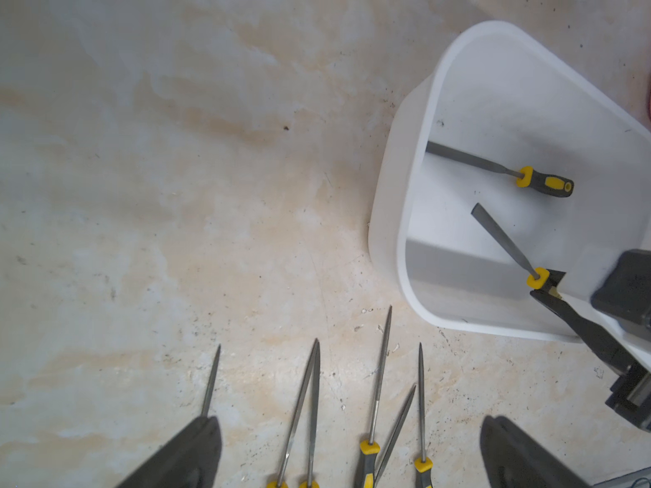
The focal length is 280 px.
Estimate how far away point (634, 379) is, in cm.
16.5
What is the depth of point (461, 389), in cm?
28.4
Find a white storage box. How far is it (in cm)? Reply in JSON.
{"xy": [504, 103], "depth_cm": 20.6}
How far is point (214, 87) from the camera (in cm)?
16.1
